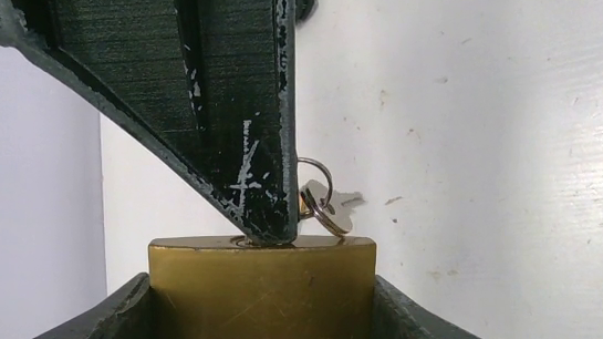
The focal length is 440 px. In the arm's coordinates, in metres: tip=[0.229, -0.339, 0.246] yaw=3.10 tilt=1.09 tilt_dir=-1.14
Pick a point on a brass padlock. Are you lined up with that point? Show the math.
Brass padlock: at (263, 326)
Spot straight below the gripper: (266, 284)
Gap right in the image ≈ 0.017 m
Gap up in the image ≈ -0.009 m
Image right, in the arm's axes = (cos(yaw), sin(yaw)) = (cos(3.10), sin(3.10)) = (-0.999, 0.042)
Image up, in the arm's axes = (-sin(yaw), cos(yaw)) = (-0.042, -0.999)
Move = gap right * image right + gap up * image up = 0.017 * (-0.999, 0.042) + (-0.009) * (-0.042, -0.999) = (-0.017, 0.010) m
Target = tip + move = (0.229, -0.339) + (-0.017, 0.010) = (0.212, -0.329) m
Length of the move = sqrt((-0.017)^2 + 0.010^2) = 0.01972 m
Lined up (within 0.02 m)? 0.01972 < 0.02, so yes
